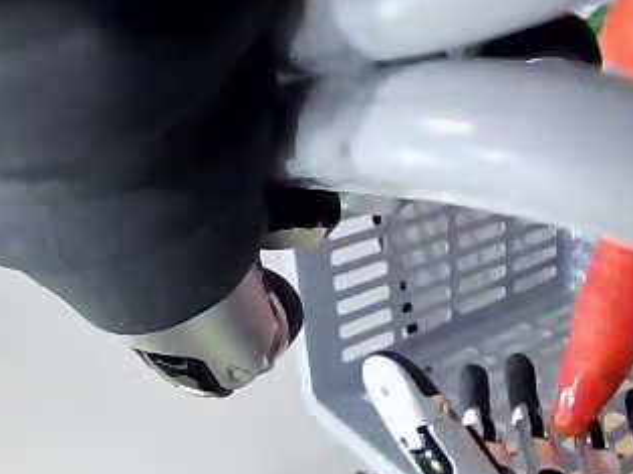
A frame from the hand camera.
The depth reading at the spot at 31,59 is 0.051 m.
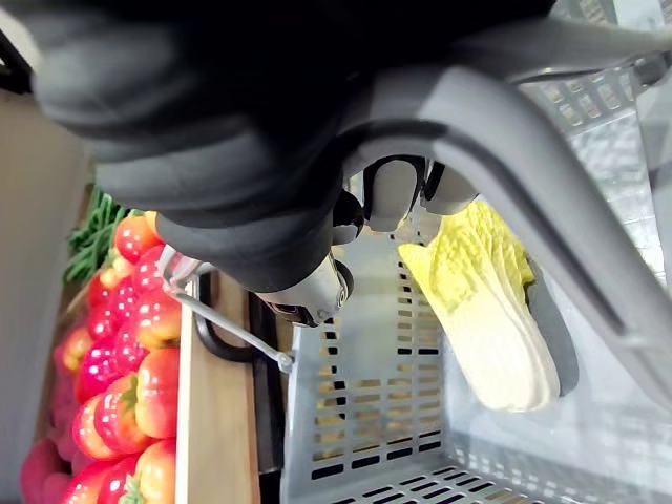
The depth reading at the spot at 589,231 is 0.062 m.
